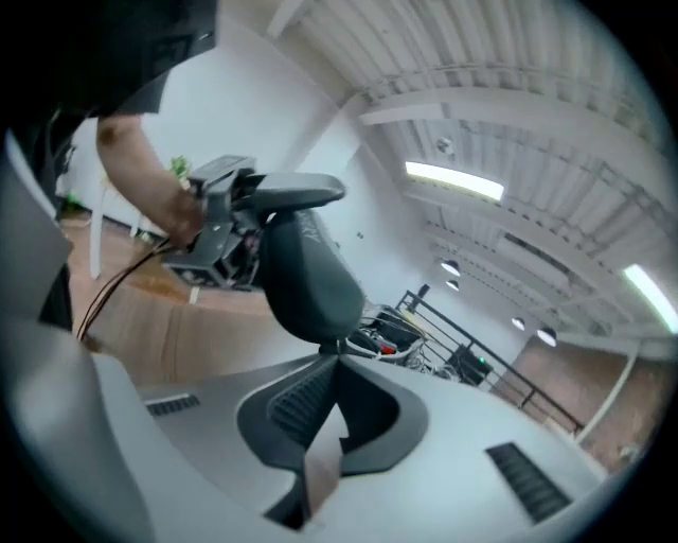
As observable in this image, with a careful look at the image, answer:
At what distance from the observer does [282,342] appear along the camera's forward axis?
0.424 meters

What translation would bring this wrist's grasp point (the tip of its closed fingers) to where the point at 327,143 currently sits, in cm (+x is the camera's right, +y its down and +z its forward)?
(-13.0, -163.5, 162.0)

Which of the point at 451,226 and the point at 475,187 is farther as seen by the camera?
the point at 451,226

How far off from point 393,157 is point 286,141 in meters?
1.957

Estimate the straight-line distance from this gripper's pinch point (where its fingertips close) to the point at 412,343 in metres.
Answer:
0.761

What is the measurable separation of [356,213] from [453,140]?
1.937 metres

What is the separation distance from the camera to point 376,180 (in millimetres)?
2710

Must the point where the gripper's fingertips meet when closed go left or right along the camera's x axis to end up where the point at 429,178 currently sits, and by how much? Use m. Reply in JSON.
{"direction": "right", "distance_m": 1.739}

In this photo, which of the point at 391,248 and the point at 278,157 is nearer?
the point at 278,157

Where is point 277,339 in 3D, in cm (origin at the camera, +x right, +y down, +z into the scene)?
(-17.7, 20.6, 41.9)

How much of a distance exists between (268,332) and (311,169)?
79.16 inches

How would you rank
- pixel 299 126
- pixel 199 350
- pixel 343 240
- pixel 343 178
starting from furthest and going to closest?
pixel 343 240 > pixel 343 178 > pixel 299 126 > pixel 199 350

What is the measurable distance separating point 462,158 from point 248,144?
110.47 inches

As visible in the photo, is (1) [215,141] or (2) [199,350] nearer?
(2) [199,350]

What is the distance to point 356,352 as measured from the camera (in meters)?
0.464

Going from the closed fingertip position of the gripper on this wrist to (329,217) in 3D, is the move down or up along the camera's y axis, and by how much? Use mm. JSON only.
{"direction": "up", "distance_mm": 903}

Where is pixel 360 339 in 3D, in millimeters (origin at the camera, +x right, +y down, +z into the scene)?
(75, 244, 513)

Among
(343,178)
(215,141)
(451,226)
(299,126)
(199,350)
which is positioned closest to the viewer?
(199,350)

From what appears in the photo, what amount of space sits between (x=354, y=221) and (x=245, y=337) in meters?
2.846

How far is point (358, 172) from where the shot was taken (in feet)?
8.009

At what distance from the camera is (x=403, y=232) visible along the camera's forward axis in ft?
12.894

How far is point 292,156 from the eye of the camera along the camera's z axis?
71.11 inches

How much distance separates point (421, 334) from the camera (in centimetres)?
67.6

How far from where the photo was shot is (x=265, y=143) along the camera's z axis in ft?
5.127

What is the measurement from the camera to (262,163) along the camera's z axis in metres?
1.683

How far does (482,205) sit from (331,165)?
254.8 centimetres

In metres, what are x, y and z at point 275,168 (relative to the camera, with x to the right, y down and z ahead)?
(-0.811, -1.295, 1.791)
